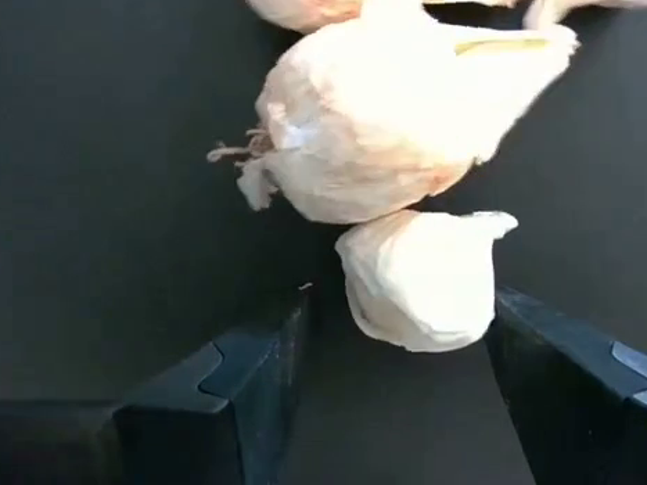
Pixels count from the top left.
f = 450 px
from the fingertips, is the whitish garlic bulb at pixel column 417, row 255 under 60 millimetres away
yes
